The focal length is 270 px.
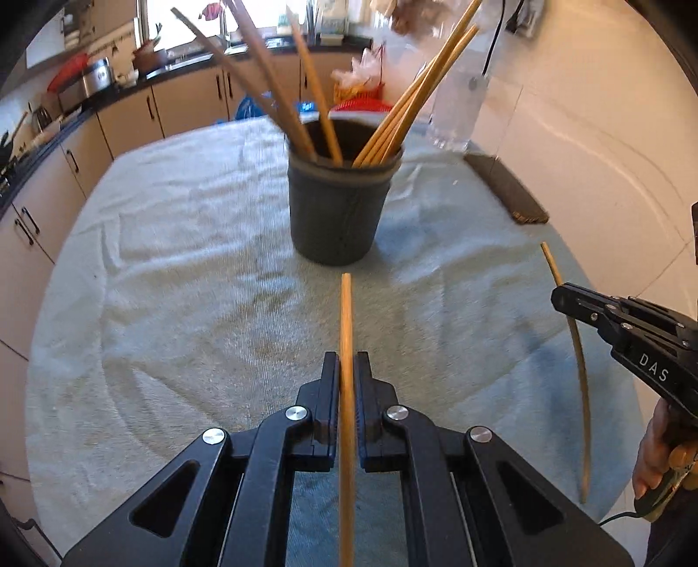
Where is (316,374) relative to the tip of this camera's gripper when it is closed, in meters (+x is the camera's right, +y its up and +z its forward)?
(-0.021, -0.022, 0.045)

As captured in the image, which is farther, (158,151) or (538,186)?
(538,186)

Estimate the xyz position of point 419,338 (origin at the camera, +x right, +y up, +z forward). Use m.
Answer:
(0.055, -0.036, 0.198)

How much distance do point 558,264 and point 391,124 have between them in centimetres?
27.6

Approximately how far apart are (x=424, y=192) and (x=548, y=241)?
192mm

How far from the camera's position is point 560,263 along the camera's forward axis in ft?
0.885

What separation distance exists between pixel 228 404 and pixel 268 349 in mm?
49

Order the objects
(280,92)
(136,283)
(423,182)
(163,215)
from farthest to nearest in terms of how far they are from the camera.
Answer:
(423,182)
(163,215)
(136,283)
(280,92)

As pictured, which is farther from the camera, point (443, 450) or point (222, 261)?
point (222, 261)

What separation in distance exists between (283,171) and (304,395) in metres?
0.287

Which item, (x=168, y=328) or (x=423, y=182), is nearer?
(x=168, y=328)

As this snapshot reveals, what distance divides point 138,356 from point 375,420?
7.66 inches

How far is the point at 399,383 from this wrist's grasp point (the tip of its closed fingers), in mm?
67

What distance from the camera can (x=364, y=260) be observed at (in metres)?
0.234

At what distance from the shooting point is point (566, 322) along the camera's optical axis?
0.218 m

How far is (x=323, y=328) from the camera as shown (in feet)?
0.640

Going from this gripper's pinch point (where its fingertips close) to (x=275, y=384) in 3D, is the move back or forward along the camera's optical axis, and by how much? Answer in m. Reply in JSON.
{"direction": "forward", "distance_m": 0.038}

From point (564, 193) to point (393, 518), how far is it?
0.572 metres

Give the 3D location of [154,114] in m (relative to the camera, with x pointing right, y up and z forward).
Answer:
(-0.948, 0.863, 0.841)

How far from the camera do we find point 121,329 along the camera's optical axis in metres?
0.169

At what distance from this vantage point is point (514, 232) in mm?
287

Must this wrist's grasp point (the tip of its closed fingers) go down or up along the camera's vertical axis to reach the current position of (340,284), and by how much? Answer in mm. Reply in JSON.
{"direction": "up", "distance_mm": 40}

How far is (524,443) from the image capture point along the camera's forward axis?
151mm

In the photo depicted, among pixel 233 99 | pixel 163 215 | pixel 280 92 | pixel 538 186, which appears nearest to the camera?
pixel 280 92

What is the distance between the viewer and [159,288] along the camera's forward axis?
19.6 cm

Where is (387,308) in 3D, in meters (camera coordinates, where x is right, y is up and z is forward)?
(0.032, -0.014, 0.210)

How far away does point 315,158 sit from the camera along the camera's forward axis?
151mm
